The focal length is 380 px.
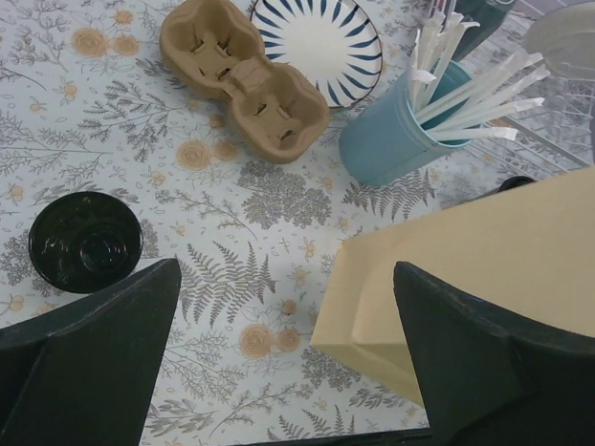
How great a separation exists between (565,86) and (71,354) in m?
0.904

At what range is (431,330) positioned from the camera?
11.2cm

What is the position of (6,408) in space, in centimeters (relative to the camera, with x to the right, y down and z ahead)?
(-4.7, 3.0, 5.9)

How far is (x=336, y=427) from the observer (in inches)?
18.08

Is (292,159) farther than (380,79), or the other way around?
(380,79)

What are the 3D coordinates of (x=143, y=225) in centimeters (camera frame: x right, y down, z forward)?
(-17.8, 0.3, 42.6)

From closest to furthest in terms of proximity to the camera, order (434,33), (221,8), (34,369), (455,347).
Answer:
(34,369) < (455,347) < (434,33) < (221,8)

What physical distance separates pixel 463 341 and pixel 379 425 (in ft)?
1.494

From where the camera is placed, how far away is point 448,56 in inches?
15.30

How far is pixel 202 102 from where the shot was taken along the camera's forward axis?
18.75 inches

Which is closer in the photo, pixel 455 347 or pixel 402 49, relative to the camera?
pixel 455 347

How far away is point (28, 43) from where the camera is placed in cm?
42.0

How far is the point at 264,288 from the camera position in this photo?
18.11 inches

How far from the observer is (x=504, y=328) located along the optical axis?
3.25 inches

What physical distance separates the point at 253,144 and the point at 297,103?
0.086 metres

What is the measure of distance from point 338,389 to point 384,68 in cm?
47.1

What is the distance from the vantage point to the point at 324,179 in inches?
20.26

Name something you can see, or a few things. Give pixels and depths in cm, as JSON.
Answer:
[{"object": "cup carrier", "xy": [244, 76], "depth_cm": 42.8}]
